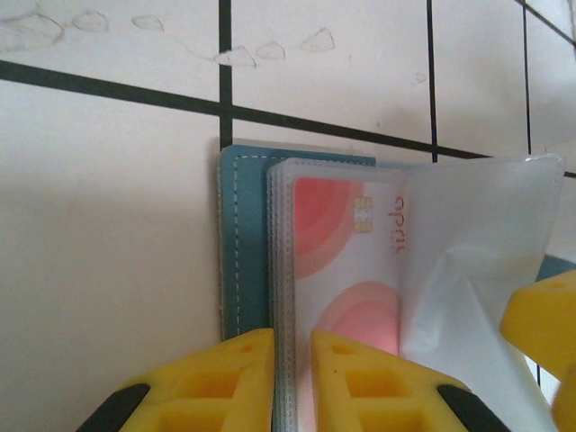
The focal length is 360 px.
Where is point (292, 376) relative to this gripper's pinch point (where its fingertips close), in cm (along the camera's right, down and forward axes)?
(0.0, 0.8, 0.1)

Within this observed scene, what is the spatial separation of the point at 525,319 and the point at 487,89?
0.431 ft

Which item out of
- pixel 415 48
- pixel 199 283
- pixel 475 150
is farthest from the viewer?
pixel 475 150

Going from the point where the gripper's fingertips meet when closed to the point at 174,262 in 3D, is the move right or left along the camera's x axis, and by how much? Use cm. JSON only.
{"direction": "left", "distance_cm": 3.0}

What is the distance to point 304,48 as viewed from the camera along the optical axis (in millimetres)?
115

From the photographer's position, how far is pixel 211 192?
9.5 centimetres

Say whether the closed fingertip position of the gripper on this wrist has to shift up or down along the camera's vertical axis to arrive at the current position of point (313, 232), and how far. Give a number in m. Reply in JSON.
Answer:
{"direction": "up", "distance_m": 0.030}

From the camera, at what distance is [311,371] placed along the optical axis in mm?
92

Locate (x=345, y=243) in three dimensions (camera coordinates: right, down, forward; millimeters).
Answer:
(17, 7, 103)

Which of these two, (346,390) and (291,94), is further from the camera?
(291,94)

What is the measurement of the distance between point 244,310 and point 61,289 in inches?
1.68

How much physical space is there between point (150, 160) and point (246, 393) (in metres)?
0.058

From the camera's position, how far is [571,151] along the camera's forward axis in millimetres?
253

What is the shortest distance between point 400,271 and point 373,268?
0.015 metres

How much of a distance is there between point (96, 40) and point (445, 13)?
15.5 cm

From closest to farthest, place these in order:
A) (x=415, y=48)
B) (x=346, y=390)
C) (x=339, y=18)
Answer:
1. (x=346, y=390)
2. (x=339, y=18)
3. (x=415, y=48)

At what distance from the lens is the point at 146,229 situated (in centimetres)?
8.6

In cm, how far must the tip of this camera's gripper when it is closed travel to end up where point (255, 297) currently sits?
1.6

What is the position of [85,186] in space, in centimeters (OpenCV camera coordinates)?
(-4.5, -0.7, 7.8)

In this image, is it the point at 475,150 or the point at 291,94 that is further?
the point at 475,150

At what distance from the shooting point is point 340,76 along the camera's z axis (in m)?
0.124

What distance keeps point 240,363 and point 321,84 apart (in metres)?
0.090

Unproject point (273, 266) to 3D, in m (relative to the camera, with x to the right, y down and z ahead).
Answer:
(-0.004, 0.013, 0.095)

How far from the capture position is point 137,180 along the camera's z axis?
8.5 centimetres

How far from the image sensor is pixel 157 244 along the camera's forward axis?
0.286 ft

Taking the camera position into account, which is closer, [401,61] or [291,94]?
[291,94]

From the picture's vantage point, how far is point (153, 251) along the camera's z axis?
86 mm
